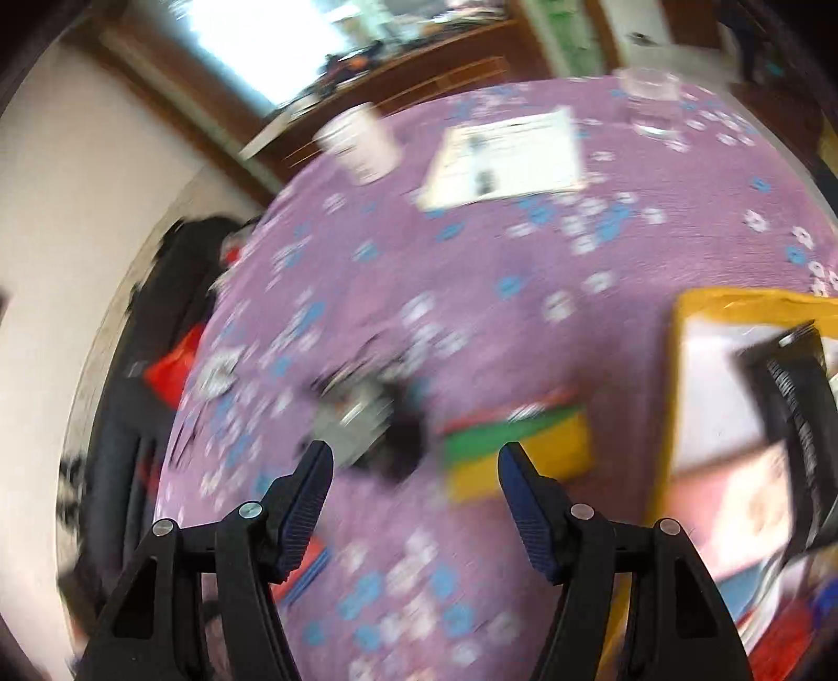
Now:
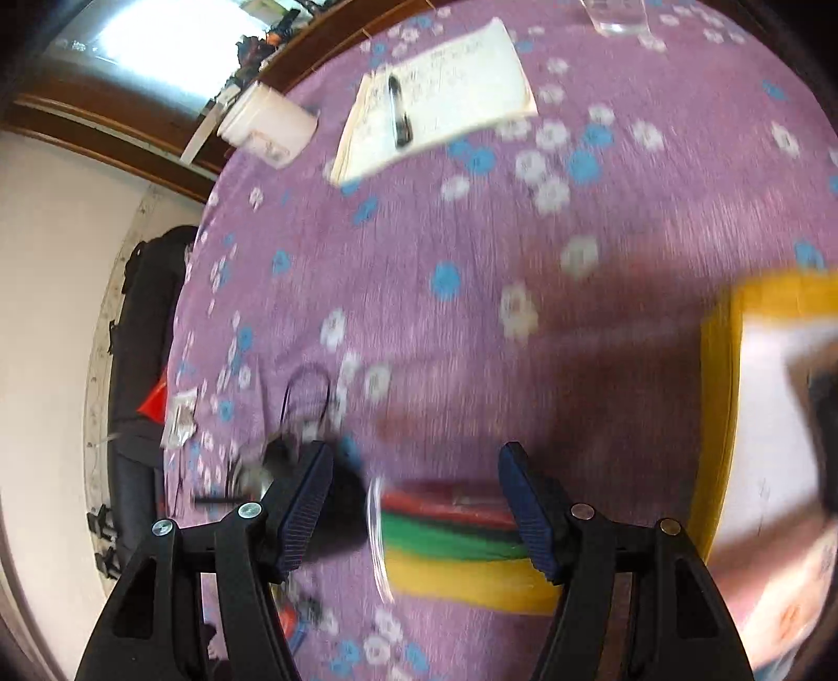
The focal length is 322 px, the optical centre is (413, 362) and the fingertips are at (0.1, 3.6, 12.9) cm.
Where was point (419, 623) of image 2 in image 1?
[456, 536]
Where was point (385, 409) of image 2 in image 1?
[451, 364]
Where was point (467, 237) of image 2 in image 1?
[525, 261]
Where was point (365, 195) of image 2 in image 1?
[449, 221]
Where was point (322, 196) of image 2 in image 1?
[408, 213]
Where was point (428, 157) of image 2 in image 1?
[501, 205]
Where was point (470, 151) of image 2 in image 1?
[533, 207]
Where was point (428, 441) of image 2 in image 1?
[482, 387]
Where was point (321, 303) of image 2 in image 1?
[404, 289]
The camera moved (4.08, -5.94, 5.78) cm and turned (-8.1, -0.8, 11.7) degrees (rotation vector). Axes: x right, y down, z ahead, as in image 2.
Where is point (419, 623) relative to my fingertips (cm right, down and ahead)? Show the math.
Match in image 1: (456, 536)
Lens distortion: too large to triangulate
Estimated depth ≈ 12.5 cm
Right of the camera ≈ 0.3 cm
Down from the camera ≈ 13.4 cm
Offset = (right, down, depth) - fingertips = (0.3, 13.4, 12.5) - (0.1, 3.6, 12.9) = (0.2, 9.8, -0.4) cm
If I closed now, would that point be between the fingertips? no
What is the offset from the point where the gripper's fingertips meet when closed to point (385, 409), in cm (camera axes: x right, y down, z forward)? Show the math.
Match in image 1: (451, 364)
Lens distortion: small
Without the rotation = (451, 364) rotated by (8.1, 0.8, -11.7) degrees = (451, 310)
Disparity in y = 310 - 409 = -99 px
Pixels from centre = 310 - 362 = -52 px
Depth = (focal length × move down - pixels from centre × move ahead) / disparity = (322 × (-5.94) - (-52) × 5.78) / (-99) = (-1912.68 - (-300.56)) / (-99) = -1612.12 / (-99) = 16.3 cm
Right of the camera = (x - centre x) × depth / focal length = (385 - 413) × 16.3 / 322 = -1.4 cm
Down from the camera = (y - centre y) × depth / focal length = (409 - 362) × 16.3 / 322 = 2.4 cm
Offset = (right, down, depth) - fingertips = (-1.4, 2.4, 16.3) - (0.1, 3.6, 12.9) = (-1.5, -1.2, 3.4) cm
If I closed now, would that point be between the fingertips? no
